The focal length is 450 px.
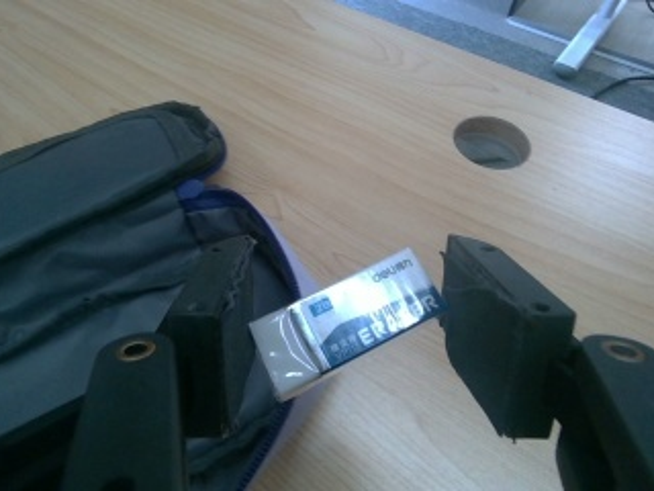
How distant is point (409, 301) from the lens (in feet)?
0.311

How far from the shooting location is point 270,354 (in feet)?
0.287

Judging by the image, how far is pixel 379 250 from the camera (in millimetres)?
246

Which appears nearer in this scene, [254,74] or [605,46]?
[254,74]

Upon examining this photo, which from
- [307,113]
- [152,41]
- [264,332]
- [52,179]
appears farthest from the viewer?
[152,41]

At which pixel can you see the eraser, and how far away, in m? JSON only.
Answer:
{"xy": [348, 324], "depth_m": 0.091}

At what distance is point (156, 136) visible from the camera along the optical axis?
0.816 ft

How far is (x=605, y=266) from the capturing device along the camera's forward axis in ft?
0.798

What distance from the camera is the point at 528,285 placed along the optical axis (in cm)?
8.1

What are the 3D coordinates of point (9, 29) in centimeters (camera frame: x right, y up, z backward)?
(-26.8, 18.2, -36.1)

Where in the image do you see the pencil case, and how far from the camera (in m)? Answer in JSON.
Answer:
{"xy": [31, 236], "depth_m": 0.202}

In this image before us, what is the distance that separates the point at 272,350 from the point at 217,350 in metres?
0.017

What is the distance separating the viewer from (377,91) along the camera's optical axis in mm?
323

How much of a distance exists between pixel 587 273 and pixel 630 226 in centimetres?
4.7

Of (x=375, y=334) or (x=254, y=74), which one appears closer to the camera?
(x=375, y=334)

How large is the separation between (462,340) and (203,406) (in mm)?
53

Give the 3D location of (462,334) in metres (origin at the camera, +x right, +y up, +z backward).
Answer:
(0.028, -0.018, -0.093)

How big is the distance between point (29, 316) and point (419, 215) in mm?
210

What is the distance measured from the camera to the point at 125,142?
0.248m
